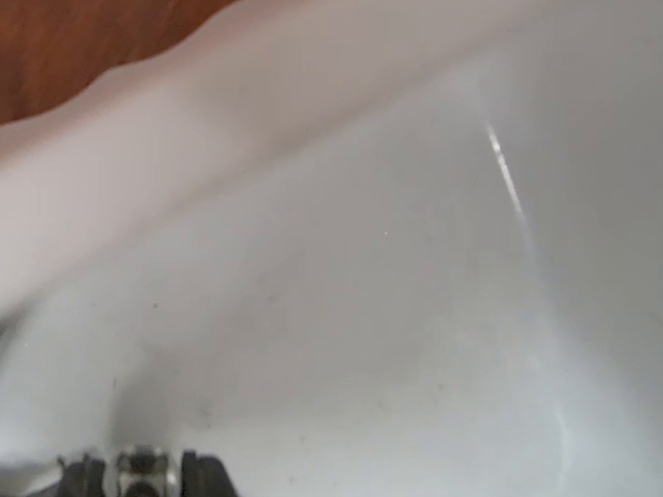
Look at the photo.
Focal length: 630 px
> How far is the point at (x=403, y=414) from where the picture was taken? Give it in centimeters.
The camera is 13.3cm from the point at (x=403, y=414).
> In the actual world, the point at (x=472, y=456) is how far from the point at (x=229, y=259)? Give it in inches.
Around 2.6in.
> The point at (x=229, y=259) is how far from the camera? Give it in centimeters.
Around 10.5cm.
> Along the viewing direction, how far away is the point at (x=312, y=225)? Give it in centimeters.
It's 10.9cm away.
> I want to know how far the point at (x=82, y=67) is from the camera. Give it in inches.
Close to 3.2in.
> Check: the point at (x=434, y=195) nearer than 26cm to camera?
yep
